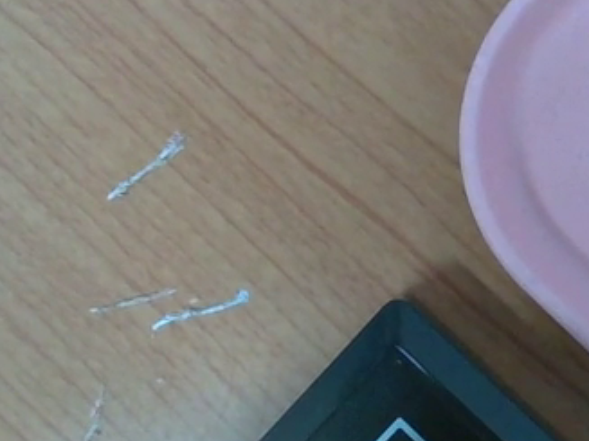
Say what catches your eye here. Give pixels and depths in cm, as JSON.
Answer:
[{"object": "board", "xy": [397, 359], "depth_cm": 11.2}]

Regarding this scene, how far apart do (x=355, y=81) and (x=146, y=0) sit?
0.149ft

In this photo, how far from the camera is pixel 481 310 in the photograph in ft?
0.408

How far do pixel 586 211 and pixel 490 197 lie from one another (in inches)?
0.81

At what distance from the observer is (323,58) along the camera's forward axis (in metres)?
0.136

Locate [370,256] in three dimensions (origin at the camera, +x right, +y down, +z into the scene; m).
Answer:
(0.014, 0.007, 0.131)

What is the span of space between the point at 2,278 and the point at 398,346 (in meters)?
0.085

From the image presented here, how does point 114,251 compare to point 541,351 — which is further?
point 114,251

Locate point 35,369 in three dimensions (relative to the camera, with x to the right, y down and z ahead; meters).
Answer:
(-0.051, 0.030, 0.148)

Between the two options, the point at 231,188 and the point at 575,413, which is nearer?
the point at 575,413

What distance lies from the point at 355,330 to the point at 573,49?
0.064 metres

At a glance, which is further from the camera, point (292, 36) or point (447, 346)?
point (292, 36)

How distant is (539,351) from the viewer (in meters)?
0.121

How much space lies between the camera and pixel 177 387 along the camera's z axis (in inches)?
5.49

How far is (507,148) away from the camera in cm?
11.8

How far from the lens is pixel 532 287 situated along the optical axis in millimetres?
108

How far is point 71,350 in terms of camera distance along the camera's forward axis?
0.146 metres

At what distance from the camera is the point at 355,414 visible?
0.370 feet
